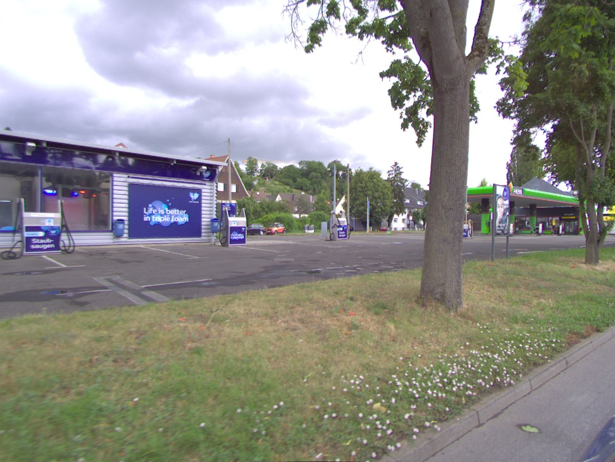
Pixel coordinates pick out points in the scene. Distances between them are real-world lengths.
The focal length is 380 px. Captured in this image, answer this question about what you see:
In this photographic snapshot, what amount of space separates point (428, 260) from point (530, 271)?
5.15m

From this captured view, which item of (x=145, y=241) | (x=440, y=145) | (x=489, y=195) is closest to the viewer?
(x=440, y=145)

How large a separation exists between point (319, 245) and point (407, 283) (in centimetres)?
1288

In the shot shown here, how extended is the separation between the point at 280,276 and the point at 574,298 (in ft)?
19.7

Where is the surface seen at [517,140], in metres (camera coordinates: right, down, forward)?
(6.84, -2.82, 12.16)

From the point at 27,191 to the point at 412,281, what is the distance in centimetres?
1828

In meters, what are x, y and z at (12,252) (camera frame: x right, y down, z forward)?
(-10.37, 0.71, 13.77)

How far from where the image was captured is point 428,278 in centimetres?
560

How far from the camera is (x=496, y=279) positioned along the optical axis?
820cm

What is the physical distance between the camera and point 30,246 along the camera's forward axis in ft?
42.3

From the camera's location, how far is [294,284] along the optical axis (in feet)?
26.5

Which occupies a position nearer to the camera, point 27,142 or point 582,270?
point 582,270

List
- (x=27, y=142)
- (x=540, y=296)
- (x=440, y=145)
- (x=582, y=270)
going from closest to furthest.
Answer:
(x=440, y=145) → (x=540, y=296) → (x=582, y=270) → (x=27, y=142)

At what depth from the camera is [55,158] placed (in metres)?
15.1

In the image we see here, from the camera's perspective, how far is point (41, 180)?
726 inches

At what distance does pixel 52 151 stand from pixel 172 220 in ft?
17.7

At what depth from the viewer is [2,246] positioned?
14.0 m

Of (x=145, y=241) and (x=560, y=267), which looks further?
(x=145, y=241)

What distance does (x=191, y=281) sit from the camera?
8530 mm

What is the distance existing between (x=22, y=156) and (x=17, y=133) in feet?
3.26

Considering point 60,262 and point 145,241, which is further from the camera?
point 145,241

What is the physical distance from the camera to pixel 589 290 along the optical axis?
748 centimetres

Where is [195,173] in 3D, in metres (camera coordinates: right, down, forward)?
(-5.56, -2.74, 19.24)
